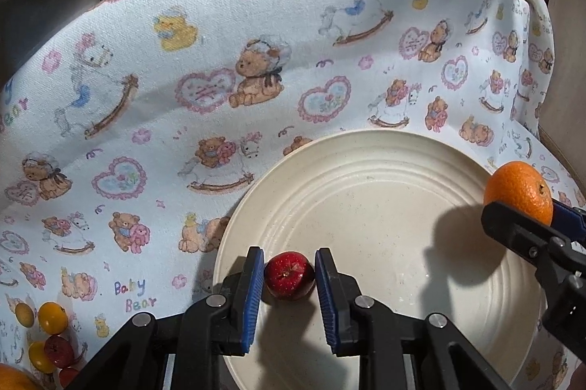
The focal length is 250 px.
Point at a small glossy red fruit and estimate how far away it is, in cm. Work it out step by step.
Location: (289, 275)
Edges: (287, 251), (291, 300)
Apparent size = √((291 − 287)² + (300 − 251)²) = 49 px
Physical size ≈ 2.5 cm
Distance = focal length × physical size ÷ apparent size = 250 × 2.5 ÷ 49 = 12.8 cm
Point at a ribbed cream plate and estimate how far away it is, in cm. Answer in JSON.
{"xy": [371, 179], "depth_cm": 15.9}
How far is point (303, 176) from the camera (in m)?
0.154
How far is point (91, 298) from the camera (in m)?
0.135
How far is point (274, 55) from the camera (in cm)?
10.4
